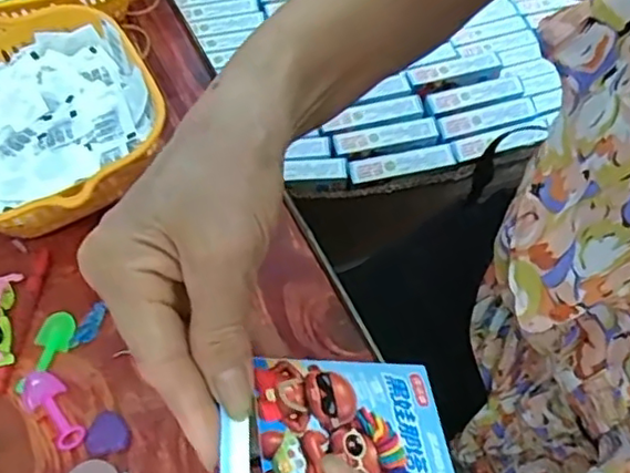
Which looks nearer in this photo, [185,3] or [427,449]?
[427,449]

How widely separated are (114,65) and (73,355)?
0.184 m

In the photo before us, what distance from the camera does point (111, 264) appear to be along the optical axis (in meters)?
0.231

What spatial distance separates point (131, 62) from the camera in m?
0.417

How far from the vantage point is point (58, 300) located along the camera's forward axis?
407 mm

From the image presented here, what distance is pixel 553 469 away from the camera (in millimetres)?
375

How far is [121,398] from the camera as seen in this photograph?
379 mm

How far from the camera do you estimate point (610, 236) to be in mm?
236

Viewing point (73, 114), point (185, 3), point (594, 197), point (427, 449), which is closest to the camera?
point (594, 197)

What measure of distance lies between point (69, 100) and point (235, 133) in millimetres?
222

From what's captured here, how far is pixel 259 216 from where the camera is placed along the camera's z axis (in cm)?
24.5

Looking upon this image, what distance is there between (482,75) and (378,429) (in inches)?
17.07

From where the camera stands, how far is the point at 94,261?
23.1 cm

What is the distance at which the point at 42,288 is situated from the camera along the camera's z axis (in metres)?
0.411

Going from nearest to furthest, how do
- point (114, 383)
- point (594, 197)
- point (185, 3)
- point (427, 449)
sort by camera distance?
point (594, 197) → point (427, 449) → point (114, 383) → point (185, 3)

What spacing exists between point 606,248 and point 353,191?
338 millimetres

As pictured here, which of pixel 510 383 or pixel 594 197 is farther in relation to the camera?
pixel 510 383

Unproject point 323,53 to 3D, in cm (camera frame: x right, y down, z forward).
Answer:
(0.4, -7.6, 28.1)

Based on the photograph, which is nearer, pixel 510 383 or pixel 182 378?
pixel 182 378

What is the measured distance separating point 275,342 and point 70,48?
27.0 cm

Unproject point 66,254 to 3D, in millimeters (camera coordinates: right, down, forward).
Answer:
(-151, 11, 422)

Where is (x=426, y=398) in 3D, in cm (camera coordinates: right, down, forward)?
(5.1, 7.3, 29.7)

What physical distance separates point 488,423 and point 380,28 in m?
0.242
